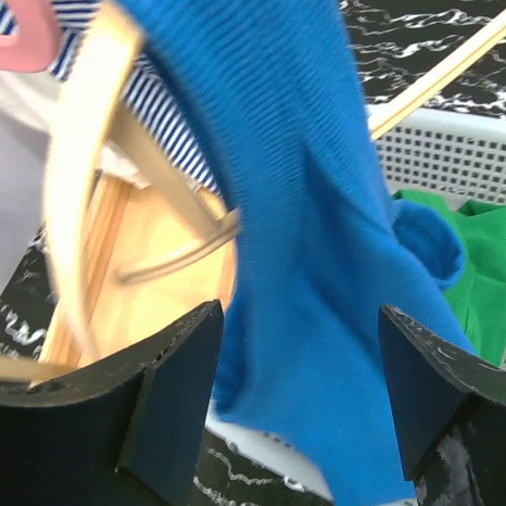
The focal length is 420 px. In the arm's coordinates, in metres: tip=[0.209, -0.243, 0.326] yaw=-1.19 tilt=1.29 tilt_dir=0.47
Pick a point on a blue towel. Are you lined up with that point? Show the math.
Blue towel: at (257, 71)
Going straight down, the gripper lands at: (387, 398)
Gap right in the picture: about 0.010 m, after correcting for the viewing angle (in raw pixels, the point is left of the landing spot)
Gap up in the picture: about 0.037 m
Picture right, in the arm's axes = (cos(yaw), sin(yaw)) = (cos(-1.19), sin(-1.19)) = (0.372, -0.928)
Picture up, in the arm's axes = (-sin(yaw), cos(yaw)) = (0.928, 0.372)
Move = gap right * picture right + gap up * picture up = 0.010 * (0.372, -0.928) + 0.037 * (0.928, 0.372) = (0.038, 0.004) m
Target = tip + move = (0.209, -0.243) + (0.038, 0.004) = (0.247, -0.239) m
Length of the move = sqrt(0.038^2 + 0.004^2) = 0.038 m
Lined up (within 0.02 m)? 0.038 >= 0.02, so no
